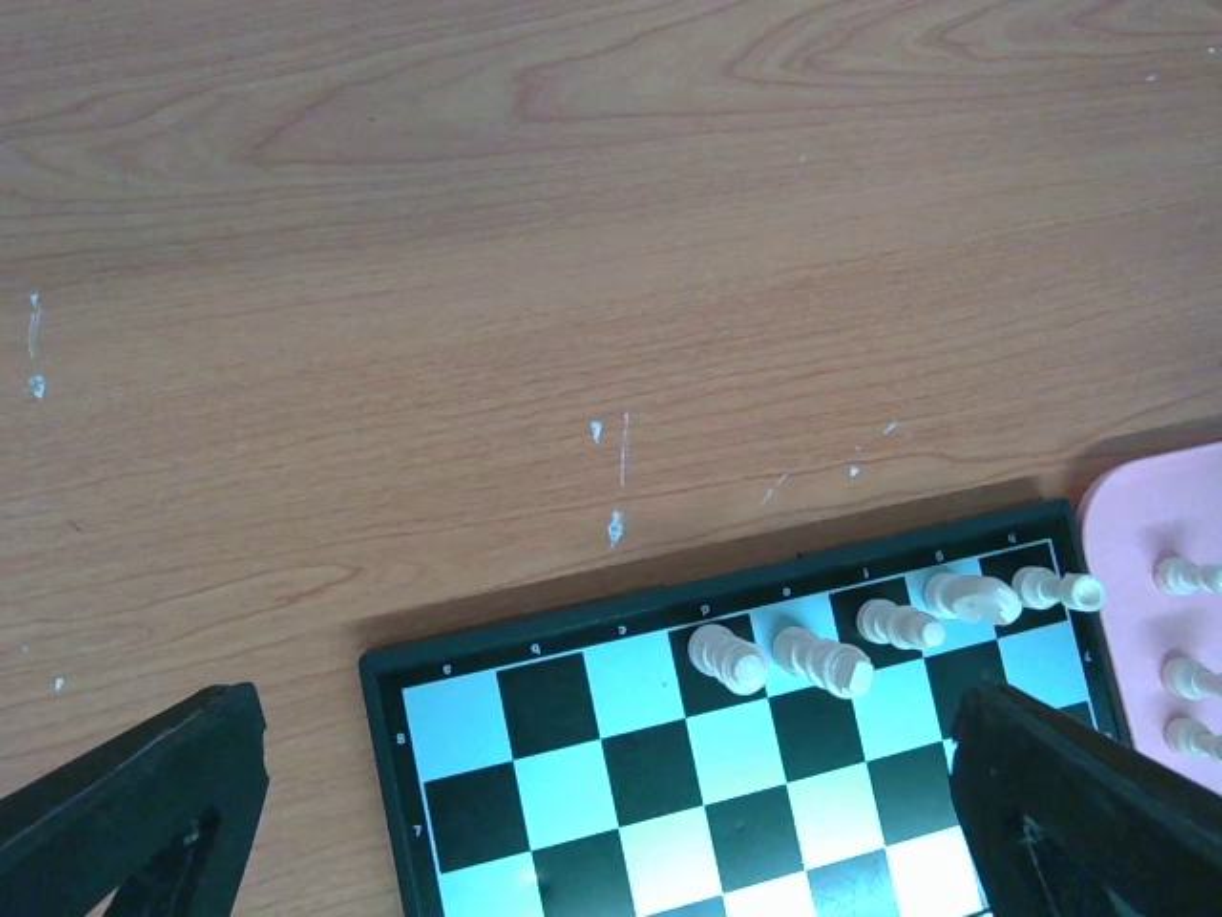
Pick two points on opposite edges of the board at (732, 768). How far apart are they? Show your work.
Real size ≈ 27.9 cm
Edges: (392, 844), (1114, 685)
Size in the image = √((1114 - 392)² + (844 - 685)²) = 739 px
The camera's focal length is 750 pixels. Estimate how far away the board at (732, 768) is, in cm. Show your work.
Distance = focal length × real size / size in the image = 750 × 27.9 / 739 = 28.3 cm
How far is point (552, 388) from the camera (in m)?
0.293
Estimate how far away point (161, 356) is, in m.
0.276
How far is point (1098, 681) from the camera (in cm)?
29.1
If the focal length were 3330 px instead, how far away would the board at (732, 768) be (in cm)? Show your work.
Distance = focal length × real size / size in the image = 3330 × 27.9 / 739 = 125.7 cm
